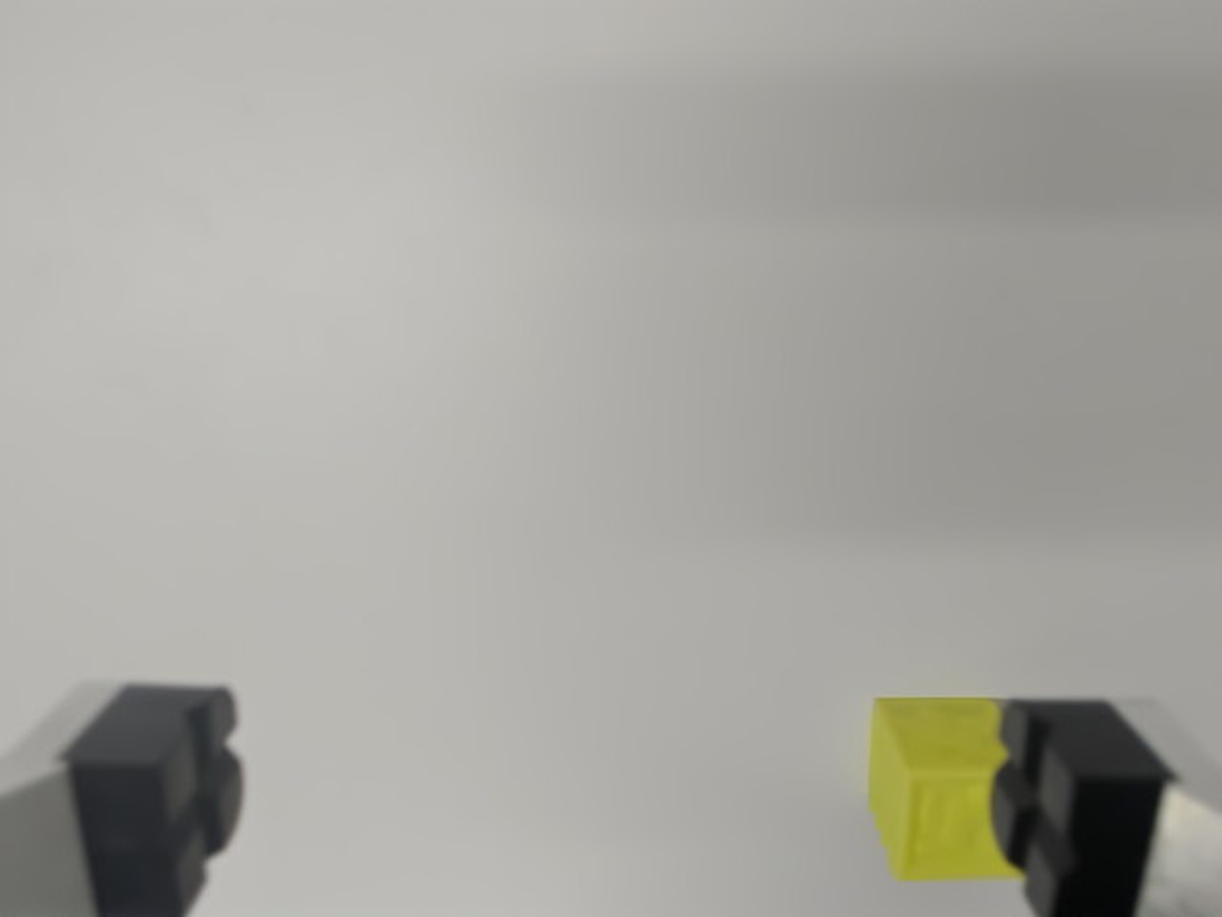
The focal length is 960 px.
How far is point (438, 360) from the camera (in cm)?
40.4
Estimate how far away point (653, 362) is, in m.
0.402
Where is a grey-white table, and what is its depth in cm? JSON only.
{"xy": [613, 478], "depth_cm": 41.7}
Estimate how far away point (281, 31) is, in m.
0.373
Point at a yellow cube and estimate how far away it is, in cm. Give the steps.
Pixel: (938, 788)
Opposite edges: (944, 698), (944, 879)
Size in the image = 879 - 698 = 181 px
Physical size ≈ 7.5 cm
Distance = focal length * physical size / size in the image = 960 * 7.5 / 181 = 39.8 cm
